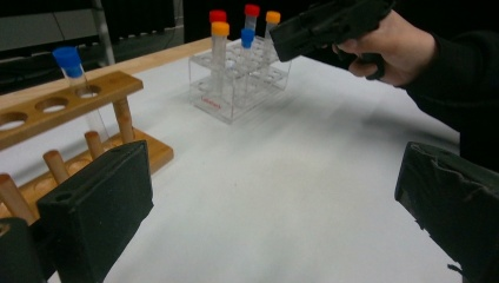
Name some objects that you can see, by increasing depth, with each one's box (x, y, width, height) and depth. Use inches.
1. test tube with blue cap: [52, 46, 57, 97], 7.7 in
2. wooden test tube rack: [0, 72, 173, 152], 8.2 in
3. test tube with orange cap: [211, 21, 18, 73], 12.0 in
4. test tube with blue cap: [238, 28, 17, 76], 12.2 in
5. test tube with red cap: [209, 9, 18, 13], 12.8 in
6. test tube with red cap: [245, 4, 15, 27], 14.8 in
7. clear plastic test tube rack: [188, 35, 104, 89], 16.4 in

